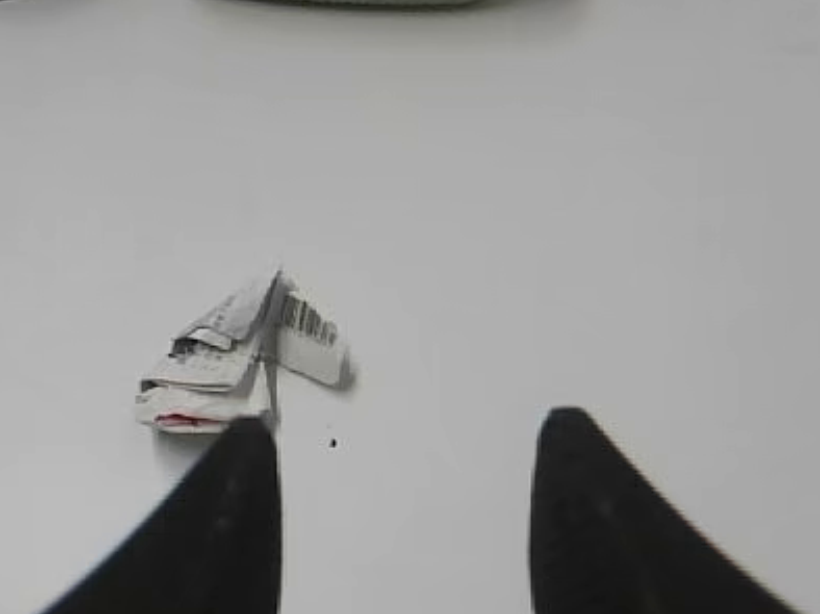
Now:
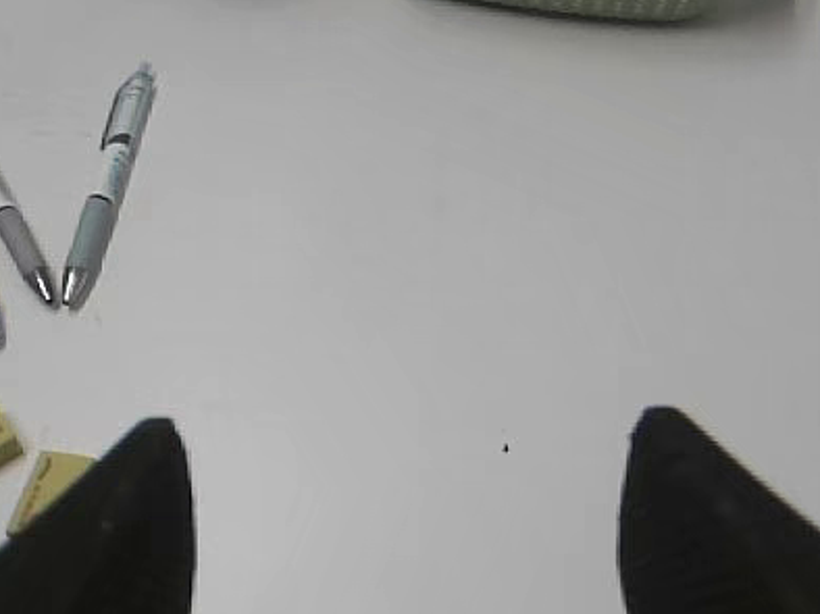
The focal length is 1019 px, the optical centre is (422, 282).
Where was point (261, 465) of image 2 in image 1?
[79, 497]
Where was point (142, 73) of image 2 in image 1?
out of view
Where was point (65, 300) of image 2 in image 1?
out of view
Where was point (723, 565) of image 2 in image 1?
on the gripper
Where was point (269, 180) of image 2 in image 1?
[64, 200]
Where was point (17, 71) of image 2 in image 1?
out of view
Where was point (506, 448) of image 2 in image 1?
[335, 444]
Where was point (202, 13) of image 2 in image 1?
out of view
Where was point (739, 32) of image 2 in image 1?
[528, 9]
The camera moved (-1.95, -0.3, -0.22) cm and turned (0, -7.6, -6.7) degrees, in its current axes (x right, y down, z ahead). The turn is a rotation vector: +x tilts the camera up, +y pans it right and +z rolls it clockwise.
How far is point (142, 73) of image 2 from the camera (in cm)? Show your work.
Match in image 1: out of view, so can't triangulate
Depth by eye ~ 48.2 cm
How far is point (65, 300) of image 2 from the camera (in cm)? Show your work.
Match in image 1: out of view, so can't triangulate
Depth by eye ~ 40.5 cm
